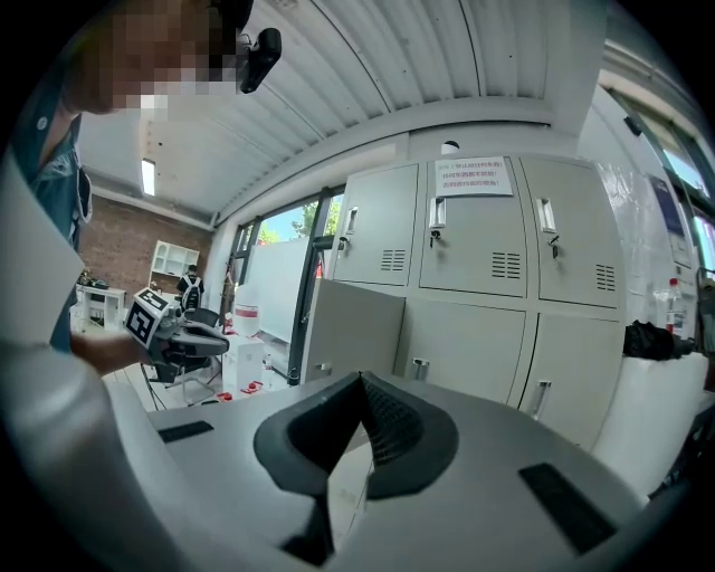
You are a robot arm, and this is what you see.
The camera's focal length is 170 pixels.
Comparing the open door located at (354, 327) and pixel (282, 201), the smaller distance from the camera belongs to the open door located at (354, 327).
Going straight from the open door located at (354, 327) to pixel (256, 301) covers 1.46 m.
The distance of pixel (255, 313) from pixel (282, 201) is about 1.73 m.
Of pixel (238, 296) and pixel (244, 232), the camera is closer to pixel (238, 296).
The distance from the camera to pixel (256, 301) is 1.43 m.
